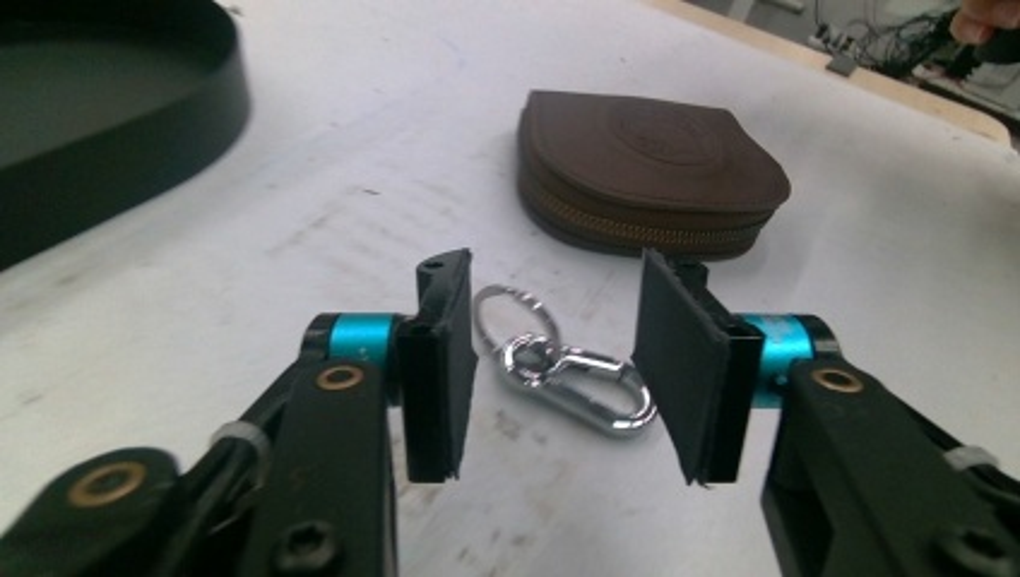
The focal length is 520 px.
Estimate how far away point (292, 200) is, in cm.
19.6
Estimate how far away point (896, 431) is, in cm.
6.1
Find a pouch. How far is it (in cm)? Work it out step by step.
Location: (650, 169)
Edge pixels: (519, 164), (790, 190)
Size in pixels = √((790 - 519)² + (190 - 164)²) = 272 px
Physical size ≈ 10.8 cm
Depth = focal length · physical size / size in pixels = 520 · 10.8 / 272 = 20.6 cm
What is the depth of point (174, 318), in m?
0.153
